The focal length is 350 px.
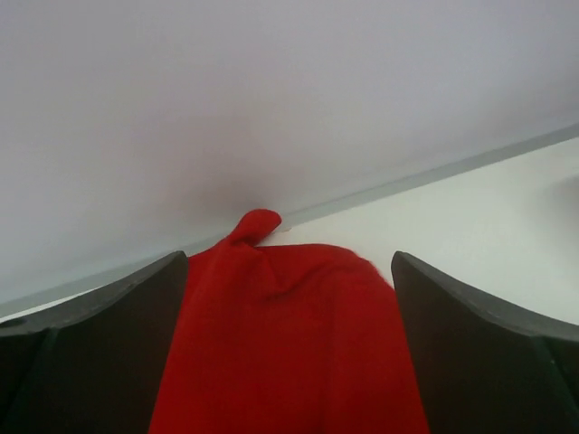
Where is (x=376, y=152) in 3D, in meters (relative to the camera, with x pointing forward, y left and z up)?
(0.337, -0.082, 0.066)

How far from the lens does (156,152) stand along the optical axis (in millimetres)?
291

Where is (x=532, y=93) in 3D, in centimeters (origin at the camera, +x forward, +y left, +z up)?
(33.0, -22.8, 12.1)

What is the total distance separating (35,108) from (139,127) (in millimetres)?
69

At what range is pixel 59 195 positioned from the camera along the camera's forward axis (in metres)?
0.298

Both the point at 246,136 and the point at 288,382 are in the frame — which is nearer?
the point at 288,382

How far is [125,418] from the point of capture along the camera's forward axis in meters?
0.096

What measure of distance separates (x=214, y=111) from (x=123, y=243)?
6.57 inches

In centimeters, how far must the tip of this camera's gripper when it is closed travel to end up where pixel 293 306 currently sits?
14.2

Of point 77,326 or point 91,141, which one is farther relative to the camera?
point 91,141

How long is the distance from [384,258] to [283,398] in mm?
139

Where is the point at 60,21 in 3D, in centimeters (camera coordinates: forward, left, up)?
(21.8, 14.4, 12.5)

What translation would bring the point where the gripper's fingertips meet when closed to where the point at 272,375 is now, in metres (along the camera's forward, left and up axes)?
(0.102, 0.011, -0.093)

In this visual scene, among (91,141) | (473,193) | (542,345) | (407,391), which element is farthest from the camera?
(473,193)

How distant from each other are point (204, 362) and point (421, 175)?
270 millimetres

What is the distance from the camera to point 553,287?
0.835ft

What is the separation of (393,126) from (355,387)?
0.223m

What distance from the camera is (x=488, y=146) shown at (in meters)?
0.361

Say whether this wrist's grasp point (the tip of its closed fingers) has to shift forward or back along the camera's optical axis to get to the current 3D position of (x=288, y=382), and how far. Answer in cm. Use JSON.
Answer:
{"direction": "forward", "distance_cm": 9.7}

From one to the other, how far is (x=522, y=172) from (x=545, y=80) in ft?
0.279

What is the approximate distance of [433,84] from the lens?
30.1 cm

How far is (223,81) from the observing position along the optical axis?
264 mm

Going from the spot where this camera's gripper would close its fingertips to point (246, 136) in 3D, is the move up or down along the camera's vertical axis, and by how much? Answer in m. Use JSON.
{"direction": "up", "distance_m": 0.089}

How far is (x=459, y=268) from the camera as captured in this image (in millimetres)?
281

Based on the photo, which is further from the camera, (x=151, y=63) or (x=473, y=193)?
(x=473, y=193)

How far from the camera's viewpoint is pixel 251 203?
34.8 cm

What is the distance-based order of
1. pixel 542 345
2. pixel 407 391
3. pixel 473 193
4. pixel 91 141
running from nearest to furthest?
pixel 542 345 → pixel 407 391 → pixel 91 141 → pixel 473 193
